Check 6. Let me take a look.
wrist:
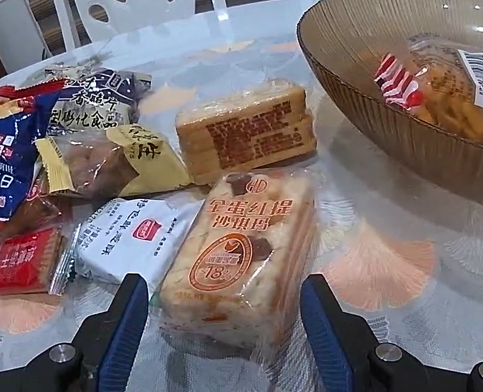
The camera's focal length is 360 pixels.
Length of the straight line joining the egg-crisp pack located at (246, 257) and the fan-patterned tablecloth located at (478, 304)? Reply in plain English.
That's roughly 11 cm.
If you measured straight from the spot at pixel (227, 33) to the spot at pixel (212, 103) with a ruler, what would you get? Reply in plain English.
That's roughly 27 cm.
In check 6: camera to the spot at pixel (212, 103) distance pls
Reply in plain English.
The depth is 21 cm.
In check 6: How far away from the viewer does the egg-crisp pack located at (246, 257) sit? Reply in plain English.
I'd say 13 cm.
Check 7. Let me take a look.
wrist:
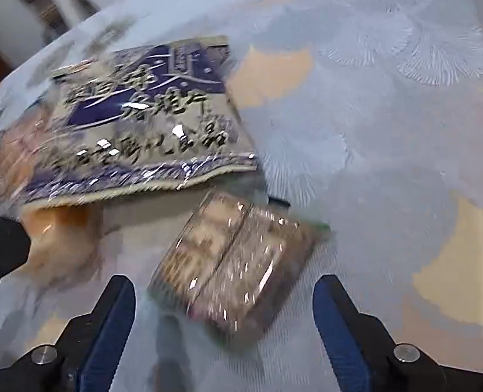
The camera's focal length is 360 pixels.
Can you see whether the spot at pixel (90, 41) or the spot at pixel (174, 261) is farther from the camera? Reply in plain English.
The spot at pixel (90, 41) sits farther back.
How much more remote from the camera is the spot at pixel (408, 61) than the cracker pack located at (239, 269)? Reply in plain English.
Something like 4 cm.
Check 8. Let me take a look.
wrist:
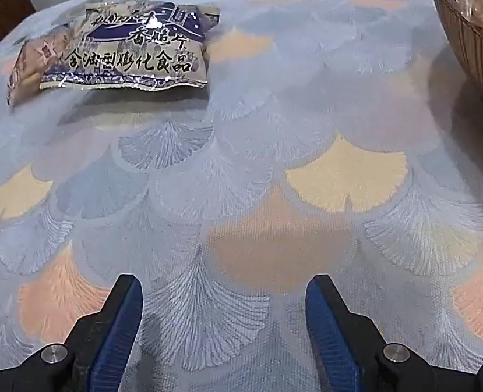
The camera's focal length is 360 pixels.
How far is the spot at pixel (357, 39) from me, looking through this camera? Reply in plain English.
That's 23 cm.
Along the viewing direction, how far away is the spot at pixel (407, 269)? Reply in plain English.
13 cm or so.
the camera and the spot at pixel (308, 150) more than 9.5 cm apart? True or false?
true
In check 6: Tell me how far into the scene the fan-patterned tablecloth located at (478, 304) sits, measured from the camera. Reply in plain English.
Roughly 13 cm.
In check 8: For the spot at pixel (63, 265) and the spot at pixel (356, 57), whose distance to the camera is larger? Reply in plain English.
The spot at pixel (356, 57) sits farther back.
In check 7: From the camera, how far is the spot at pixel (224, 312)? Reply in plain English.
The depth is 11 cm.
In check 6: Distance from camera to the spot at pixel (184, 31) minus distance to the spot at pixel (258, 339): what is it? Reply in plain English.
The gap is 35 cm.
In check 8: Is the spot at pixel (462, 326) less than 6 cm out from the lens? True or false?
false
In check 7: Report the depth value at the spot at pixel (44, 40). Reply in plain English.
That's 147 cm.
